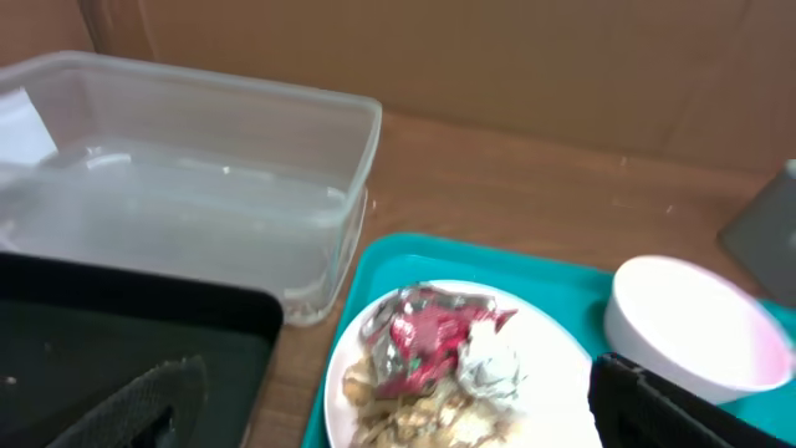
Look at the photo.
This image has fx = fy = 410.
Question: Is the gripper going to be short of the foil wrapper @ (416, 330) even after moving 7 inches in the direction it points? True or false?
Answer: False

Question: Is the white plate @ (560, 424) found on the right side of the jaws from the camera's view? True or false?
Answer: True

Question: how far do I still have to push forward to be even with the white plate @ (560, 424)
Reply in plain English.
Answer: 4.3 inches ahead.

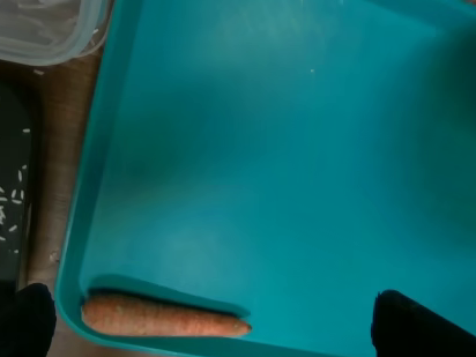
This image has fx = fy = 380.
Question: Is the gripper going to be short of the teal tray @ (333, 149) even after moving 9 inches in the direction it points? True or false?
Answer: False

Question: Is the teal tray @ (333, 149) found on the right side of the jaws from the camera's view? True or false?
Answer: True

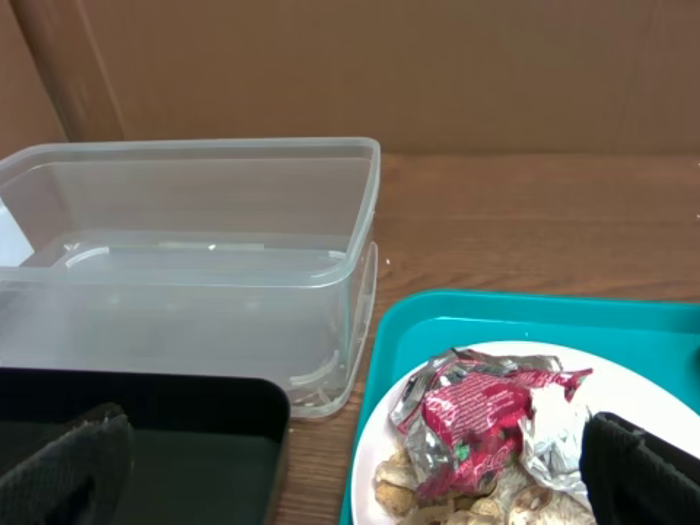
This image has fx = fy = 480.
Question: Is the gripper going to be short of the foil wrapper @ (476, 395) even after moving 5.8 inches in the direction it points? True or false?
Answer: False

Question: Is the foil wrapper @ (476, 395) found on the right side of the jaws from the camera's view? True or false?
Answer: True

